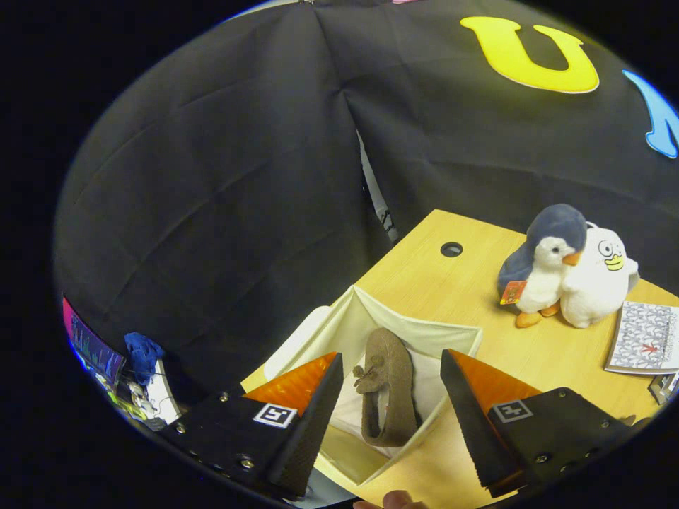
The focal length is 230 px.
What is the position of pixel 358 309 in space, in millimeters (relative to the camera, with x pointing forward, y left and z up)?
(342, -26, -96)

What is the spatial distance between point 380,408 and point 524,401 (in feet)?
1.035

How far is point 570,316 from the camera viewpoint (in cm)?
22.9

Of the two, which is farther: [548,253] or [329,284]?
[329,284]

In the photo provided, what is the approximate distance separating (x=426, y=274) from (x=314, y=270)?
530 mm

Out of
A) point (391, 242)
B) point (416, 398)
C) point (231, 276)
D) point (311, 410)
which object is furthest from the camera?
point (391, 242)

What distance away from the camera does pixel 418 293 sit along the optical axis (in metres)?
0.466

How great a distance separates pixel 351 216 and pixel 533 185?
678 mm

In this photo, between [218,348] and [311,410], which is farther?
[218,348]

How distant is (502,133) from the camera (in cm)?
40.1

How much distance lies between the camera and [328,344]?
1.004 feet

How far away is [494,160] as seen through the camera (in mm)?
472

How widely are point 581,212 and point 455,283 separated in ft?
1.361

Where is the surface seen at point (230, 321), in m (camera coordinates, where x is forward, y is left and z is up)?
(0.787, 0.431, -0.278)

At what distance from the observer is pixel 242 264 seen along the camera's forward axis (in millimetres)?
759

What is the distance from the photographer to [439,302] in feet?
1.403

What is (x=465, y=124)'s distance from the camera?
1.537ft

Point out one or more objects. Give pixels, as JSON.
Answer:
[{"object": "flat dark mounting block", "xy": [554, 431]}]
